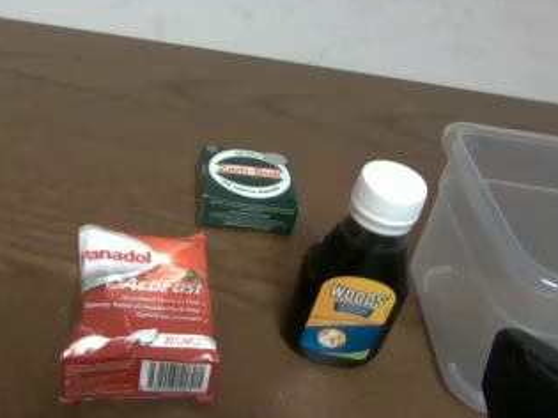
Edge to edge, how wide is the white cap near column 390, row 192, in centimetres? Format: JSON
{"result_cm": 2.8}

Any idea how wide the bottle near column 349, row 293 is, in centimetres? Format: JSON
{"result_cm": 4.5}

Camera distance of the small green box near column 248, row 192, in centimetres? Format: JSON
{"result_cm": 37.0}

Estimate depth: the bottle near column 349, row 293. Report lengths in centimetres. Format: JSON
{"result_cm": 26.6}

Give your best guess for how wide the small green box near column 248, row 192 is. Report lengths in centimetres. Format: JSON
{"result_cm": 6.4}

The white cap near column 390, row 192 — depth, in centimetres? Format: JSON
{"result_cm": 23.9}

